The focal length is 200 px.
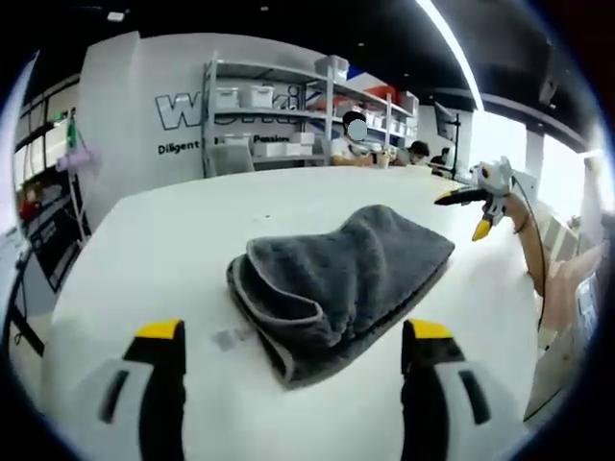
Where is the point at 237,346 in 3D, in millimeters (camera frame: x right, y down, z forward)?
(-65, 115, 171)

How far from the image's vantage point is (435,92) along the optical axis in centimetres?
349.6

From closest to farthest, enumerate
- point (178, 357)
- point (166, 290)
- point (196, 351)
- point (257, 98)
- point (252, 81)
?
point (178, 357) → point (196, 351) → point (166, 290) → point (257, 98) → point (252, 81)

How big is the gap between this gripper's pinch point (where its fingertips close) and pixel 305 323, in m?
0.027

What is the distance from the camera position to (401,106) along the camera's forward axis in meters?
4.061

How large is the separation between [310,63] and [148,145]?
2682mm

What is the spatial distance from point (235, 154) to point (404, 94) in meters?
5.000

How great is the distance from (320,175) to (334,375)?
0.876 meters

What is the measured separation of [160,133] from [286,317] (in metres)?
2.501

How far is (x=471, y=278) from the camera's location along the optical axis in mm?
260

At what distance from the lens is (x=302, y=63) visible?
2.372 metres

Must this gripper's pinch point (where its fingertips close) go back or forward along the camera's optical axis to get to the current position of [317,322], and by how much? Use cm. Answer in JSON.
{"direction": "forward", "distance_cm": 2.1}

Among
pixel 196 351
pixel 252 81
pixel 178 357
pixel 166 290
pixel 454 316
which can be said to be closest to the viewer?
pixel 178 357

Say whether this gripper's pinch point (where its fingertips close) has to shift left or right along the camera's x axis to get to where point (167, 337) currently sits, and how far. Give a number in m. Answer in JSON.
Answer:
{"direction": "left", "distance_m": 0.065}

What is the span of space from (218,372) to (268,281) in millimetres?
105

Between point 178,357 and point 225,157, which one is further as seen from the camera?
point 225,157

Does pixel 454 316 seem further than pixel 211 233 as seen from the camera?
No

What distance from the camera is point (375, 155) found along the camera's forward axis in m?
1.392

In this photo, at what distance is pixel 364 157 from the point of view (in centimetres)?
151.6

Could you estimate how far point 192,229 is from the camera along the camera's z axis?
392 mm

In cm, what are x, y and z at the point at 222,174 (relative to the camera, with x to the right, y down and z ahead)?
(-65.5, -46.2, 151.6)

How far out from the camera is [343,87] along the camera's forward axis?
2.429 m

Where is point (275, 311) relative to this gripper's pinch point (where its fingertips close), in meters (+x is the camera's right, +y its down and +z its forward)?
(-0.024, 0.028, 0.060)

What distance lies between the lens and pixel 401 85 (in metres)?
3.690

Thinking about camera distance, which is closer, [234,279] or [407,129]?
[234,279]

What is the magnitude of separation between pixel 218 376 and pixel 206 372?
1.4cm

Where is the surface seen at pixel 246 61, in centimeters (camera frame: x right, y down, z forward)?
(-58.7, -176.0, 149.7)
